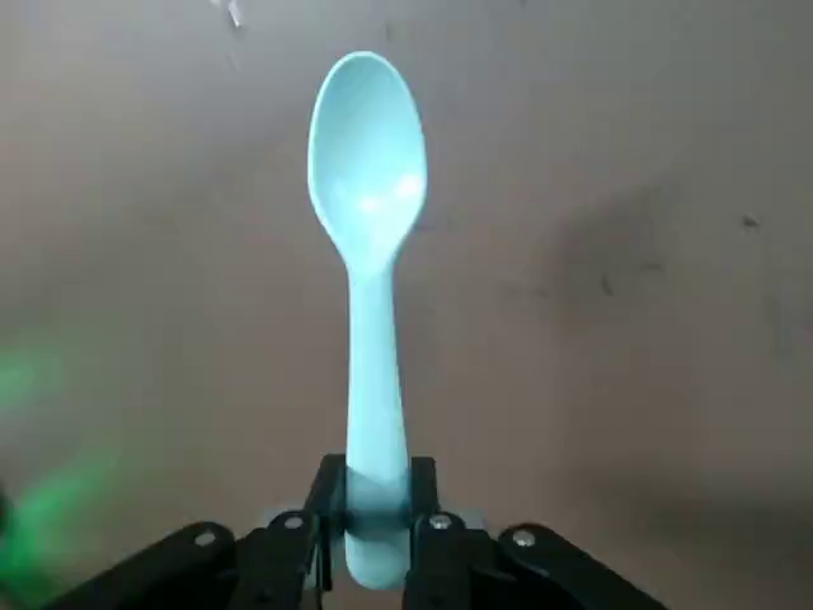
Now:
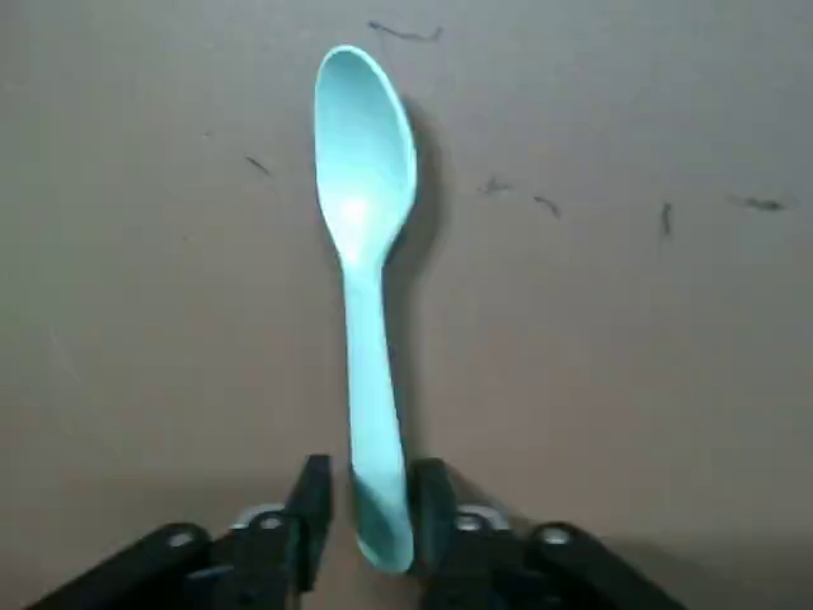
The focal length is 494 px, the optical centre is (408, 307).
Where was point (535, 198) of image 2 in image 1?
[530, 290]
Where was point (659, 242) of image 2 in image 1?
[604, 295]
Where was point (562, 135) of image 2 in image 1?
[533, 254]
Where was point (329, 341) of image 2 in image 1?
[439, 395]
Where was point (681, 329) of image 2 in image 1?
[633, 337]
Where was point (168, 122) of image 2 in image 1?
[305, 298]
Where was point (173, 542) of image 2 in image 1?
on the gripper
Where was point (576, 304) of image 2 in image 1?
[572, 339]
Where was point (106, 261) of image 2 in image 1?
[285, 385]
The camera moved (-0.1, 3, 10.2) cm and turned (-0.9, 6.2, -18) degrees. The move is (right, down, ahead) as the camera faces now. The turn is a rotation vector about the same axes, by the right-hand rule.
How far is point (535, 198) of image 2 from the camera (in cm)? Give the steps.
Match in image 1: (530, 290)
Lens distortion: small
Corrected for the turn = (530, 290) rotated by (0.9, -6.2, 18) degrees = (476, 312)
Disparity in y = 312 - 198 = 114 px
Pixels from centre = 312 - 307 = 5 px
Depth = (focal length * move down - pixels from centre * move ahead) / disparity = (494 * 3 - 5 * 10.2) / 114 = (1482 - 51) / 114 = 1431 / 114 = 12.6 cm
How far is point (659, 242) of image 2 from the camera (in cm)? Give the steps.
Match in image 1: (604, 295)
Lens distortion: small
Corrected for the turn = (604, 295) rotated by (0.9, -6.2, 18) degrees = (541, 339)
Disparity in x = 541 - 659 = -118 px
Pixels from centre = 541 - 408 = 133 px
Depth = (focal length * move right - pixels from centre * move ahead) / disparity = (494 * (-0.1) - 133 * 10.2) / (-118) = (-49.4 - 1356.6) / (-118) = -1406 / (-118) = 11.9 cm
